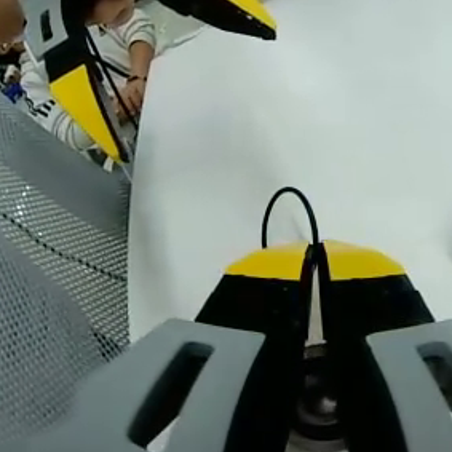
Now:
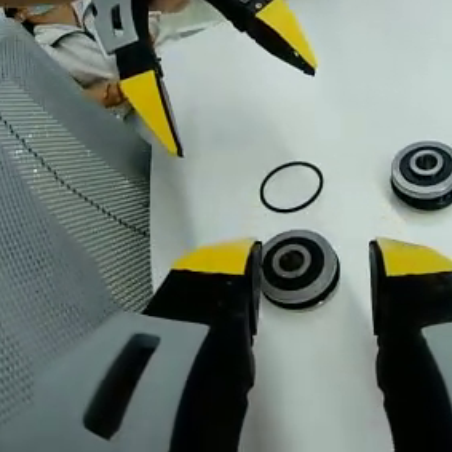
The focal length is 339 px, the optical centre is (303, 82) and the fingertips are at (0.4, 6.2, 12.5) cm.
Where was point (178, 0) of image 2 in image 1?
[121, 6]
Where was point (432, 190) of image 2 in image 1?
out of view
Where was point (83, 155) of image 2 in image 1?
[58, 210]
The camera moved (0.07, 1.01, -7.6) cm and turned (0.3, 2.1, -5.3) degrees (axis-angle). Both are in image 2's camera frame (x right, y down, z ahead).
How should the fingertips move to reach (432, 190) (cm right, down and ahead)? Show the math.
Same point in image 1: out of view, so can't triangulate
Depth by eye: about 16.6 cm
Right of the camera: about 6.9 cm
Down from the camera: about 5.8 cm
From the fingertips = (right, down, depth) - fingertips = (6.9, 5.8, 16.6) - (0.4, 6.2, 12.5) = (6.5, -0.4, 4.1) cm
Would the fingertips close on that exact spot? no
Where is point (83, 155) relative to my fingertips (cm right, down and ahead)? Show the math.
Same point in image 1: (58, 210)
Lens distortion: too large to triangulate
Depth by eye: about 22.5 cm
Right of the camera: about -17.6 cm
Down from the camera: about 5.9 cm
From the fingertips = (right, down, depth) - fingertips = (-17.6, 5.9, 22.5) - (0.4, 6.2, 12.5) = (-18.0, -0.3, 10.0) cm
Would the fingertips close on that exact spot? no
